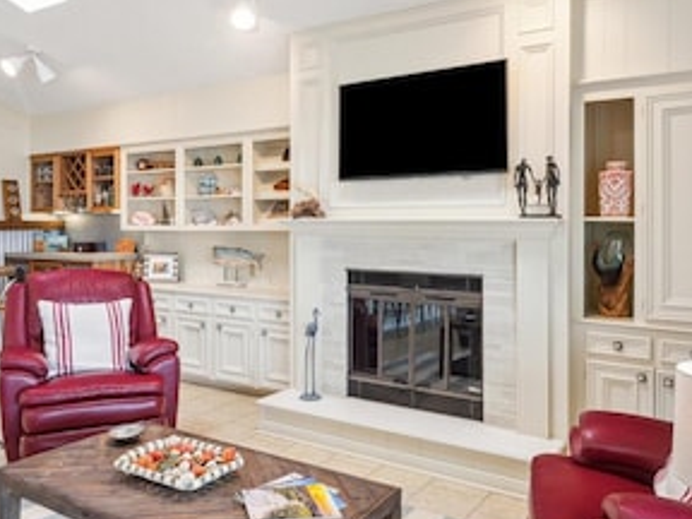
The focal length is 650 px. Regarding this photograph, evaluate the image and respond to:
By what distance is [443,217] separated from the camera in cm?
379

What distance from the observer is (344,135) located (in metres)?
4.05

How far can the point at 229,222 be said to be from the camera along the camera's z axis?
517 cm

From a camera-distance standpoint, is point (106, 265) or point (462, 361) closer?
point (462, 361)

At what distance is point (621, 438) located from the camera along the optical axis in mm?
2300

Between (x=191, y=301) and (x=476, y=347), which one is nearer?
(x=476, y=347)

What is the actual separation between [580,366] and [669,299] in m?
0.56

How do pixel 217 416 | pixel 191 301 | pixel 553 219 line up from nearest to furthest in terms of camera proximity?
pixel 553 219 → pixel 217 416 → pixel 191 301

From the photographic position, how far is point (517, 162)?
11.7ft

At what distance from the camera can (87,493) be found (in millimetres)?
1970

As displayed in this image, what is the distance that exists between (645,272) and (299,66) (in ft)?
7.77

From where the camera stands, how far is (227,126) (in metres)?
5.04

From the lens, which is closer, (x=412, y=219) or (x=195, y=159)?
(x=412, y=219)

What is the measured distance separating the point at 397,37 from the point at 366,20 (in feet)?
0.75

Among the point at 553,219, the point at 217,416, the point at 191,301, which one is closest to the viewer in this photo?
the point at 553,219

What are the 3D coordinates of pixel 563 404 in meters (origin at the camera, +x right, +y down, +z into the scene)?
(1.11, 0.74, 3.56)

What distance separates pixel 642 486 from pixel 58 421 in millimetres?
2472

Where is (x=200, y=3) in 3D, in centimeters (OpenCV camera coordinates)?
(-93, -163, 398)

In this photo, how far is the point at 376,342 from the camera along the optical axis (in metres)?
4.16

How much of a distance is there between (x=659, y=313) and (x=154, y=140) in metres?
4.00

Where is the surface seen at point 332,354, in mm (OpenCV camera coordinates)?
(-104, 597, 4252)

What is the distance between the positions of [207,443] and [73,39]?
12.0 ft

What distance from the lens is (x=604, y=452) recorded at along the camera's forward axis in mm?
2301
